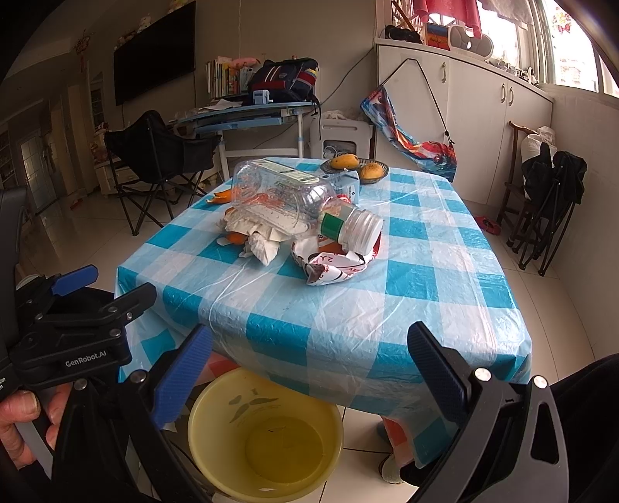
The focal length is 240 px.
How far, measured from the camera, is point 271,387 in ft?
1.24

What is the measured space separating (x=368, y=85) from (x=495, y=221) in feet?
4.00

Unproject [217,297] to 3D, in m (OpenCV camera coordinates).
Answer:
(-0.088, 0.036, 0.215)

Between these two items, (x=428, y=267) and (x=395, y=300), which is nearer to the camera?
(x=395, y=300)

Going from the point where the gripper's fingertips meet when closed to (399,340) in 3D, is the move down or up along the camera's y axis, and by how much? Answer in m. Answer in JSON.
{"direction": "down", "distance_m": 0.027}

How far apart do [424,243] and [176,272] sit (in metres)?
0.30

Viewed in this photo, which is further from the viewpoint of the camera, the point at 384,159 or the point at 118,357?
the point at 384,159

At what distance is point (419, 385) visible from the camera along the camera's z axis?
0.582 ft

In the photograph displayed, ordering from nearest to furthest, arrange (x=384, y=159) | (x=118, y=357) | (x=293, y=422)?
(x=118, y=357), (x=293, y=422), (x=384, y=159)

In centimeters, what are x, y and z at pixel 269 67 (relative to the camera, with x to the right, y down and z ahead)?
(-21.8, -104.3, 96.9)

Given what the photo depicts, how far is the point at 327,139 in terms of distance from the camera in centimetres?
127.1

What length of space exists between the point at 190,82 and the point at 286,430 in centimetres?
225.7

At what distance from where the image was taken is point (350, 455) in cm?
40.3

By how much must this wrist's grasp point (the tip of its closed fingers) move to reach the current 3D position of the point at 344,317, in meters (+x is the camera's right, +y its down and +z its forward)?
(0.029, 0.012, 0.067)

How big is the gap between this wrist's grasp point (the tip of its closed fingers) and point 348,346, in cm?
6.4

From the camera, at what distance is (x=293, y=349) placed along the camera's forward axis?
188 millimetres

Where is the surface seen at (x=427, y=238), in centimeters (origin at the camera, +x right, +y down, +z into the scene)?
(15.9, -2.9, 29.2)

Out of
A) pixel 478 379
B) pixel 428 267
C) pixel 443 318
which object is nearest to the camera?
pixel 478 379

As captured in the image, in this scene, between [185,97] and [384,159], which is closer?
[384,159]

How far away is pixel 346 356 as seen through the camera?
17.7cm

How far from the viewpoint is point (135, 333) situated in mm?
254

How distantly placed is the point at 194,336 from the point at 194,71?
2.15 meters

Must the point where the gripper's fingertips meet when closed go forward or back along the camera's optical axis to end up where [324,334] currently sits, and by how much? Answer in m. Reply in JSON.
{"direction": "forward", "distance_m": 0.054}

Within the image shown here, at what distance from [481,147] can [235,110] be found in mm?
1402

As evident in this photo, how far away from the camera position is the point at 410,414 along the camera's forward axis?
0.733 ft

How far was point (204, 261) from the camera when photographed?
26.1 centimetres

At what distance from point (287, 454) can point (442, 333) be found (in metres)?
0.46
